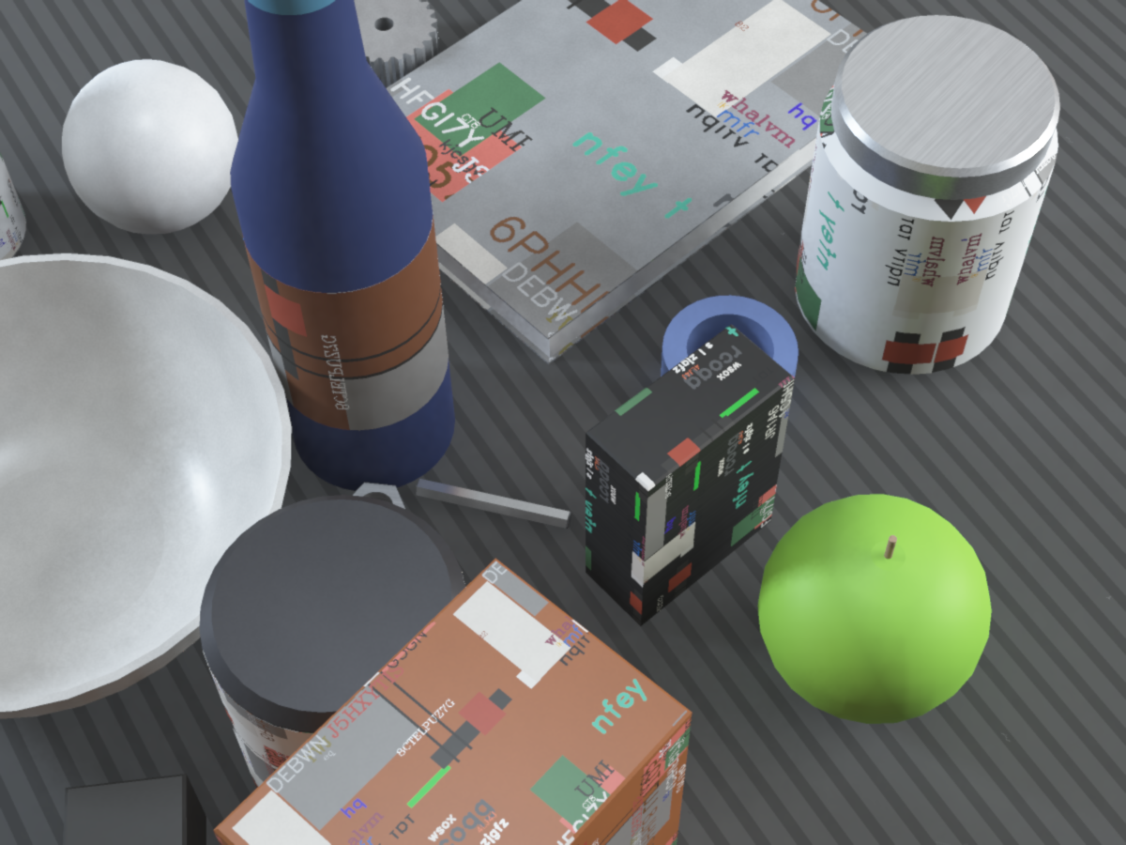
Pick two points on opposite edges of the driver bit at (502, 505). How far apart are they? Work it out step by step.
Actual size ≈ 5.6 cm
Endpoints: (416, 486), (570, 520)
Apparent size = √((570 - 416)² + (520 - 486)²) = 158 px
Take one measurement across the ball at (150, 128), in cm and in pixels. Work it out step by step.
Actual size ≈ 6.5 cm
Endpoints: (134, 232), (162, 61)
Apparent size = √((162 - 134)² + (232 - 61)²) = 173 px
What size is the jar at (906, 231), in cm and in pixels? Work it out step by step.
Actual size ≈ 12.9 cm
Endpoints: (865, 365), (974, 19)
Apparent size = √((974 - 865)² + (365 - 19)²) = 363 px
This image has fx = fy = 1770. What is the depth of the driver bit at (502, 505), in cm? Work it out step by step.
Distance from the camera = focal length · actual size / apparent size = 1770 · 5.6 / 158 = 62.7 cm
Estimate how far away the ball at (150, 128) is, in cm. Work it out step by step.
Distance from the camera = focal length · actual size / apparent size = 1770 · 6.5 / 173 = 66.5 cm
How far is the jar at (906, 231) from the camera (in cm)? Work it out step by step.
Distance from the camera = focal length · actual size / apparent size = 1770 · 12.9 / 363 = 62.9 cm
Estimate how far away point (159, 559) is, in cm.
61.7
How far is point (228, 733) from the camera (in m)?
0.58
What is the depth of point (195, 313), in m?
0.62
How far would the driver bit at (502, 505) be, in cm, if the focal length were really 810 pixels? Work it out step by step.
Distance from the camera = focal length · actual size / apparent size = 810 · 5.6 / 158 = 28.7 cm
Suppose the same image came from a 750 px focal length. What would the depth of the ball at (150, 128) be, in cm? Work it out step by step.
Distance from the camera = focal length · actual size / apparent size = 750 · 6.5 / 173 = 28.2 cm
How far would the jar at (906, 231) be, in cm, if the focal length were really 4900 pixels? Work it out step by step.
Distance from the camera = focal length · actual size / apparent size = 4900 · 12.9 / 363 = 174.1 cm
